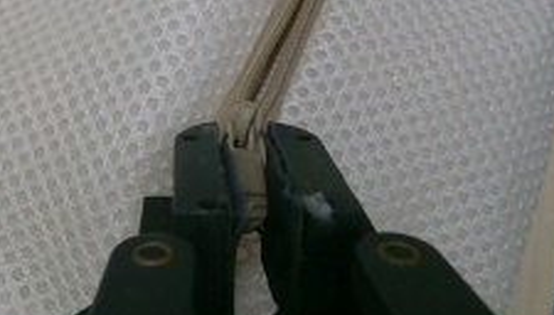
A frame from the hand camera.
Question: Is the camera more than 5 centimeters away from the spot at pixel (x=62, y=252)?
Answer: Yes

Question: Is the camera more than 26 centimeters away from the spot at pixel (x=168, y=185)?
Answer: No

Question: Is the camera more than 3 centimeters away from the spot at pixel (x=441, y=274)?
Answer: Yes

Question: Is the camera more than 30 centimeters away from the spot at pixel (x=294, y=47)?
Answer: No

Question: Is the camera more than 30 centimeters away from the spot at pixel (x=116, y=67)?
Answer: No

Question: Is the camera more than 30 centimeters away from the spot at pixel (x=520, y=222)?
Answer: No

